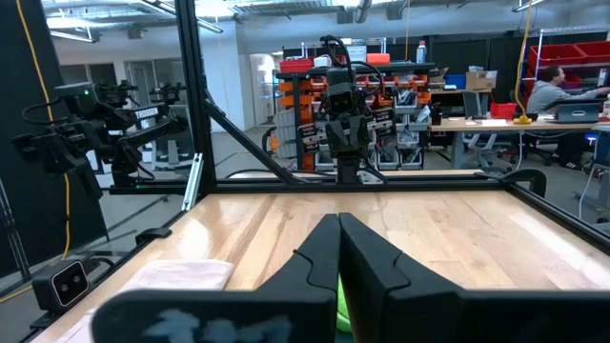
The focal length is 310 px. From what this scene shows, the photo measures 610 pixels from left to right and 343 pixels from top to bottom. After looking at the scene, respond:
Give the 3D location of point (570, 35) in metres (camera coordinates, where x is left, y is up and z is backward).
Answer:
(-3.349, 1.748, -3.875)

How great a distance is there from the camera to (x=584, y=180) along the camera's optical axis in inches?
120.20

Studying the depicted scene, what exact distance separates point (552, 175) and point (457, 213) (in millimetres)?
3540

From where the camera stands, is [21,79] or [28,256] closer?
[21,79]

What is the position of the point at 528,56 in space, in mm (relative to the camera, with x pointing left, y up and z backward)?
(-2628, 1382, -3610)

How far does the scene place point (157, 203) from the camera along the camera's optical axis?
3256 mm

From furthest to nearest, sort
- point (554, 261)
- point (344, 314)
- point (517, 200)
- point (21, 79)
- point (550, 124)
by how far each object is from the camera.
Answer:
point (550, 124) > point (21, 79) > point (517, 200) > point (554, 261) > point (344, 314)

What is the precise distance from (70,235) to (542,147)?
15.403 ft

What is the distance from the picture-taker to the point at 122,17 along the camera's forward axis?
15.560 ft

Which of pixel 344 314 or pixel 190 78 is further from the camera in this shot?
pixel 190 78

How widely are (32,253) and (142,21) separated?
398.1 cm

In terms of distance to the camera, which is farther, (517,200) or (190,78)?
(190,78)

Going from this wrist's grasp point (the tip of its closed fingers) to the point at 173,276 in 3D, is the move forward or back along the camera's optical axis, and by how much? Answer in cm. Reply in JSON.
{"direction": "forward", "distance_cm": 30.5}

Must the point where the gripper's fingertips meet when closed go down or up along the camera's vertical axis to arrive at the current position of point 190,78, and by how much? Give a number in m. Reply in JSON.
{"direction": "up", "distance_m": 0.242}

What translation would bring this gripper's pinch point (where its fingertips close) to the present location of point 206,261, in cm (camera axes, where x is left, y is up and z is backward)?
(15.3, -10.7, -32.9)

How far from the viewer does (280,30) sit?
481.6 cm

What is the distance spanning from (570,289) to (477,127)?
2097mm

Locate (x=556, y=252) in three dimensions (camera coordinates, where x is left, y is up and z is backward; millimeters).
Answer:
(-365, -116, -446)

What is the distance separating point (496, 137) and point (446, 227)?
335.4 centimetres

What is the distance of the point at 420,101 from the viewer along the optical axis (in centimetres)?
216.6

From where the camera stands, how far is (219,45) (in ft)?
15.88

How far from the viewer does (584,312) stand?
1.35 inches

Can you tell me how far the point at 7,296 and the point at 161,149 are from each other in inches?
75.36

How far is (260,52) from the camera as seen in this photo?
4.90m

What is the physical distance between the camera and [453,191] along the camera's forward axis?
71.7 centimetres

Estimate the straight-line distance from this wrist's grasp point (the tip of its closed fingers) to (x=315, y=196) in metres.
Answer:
0.62

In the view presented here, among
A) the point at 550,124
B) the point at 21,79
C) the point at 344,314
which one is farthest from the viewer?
the point at 550,124
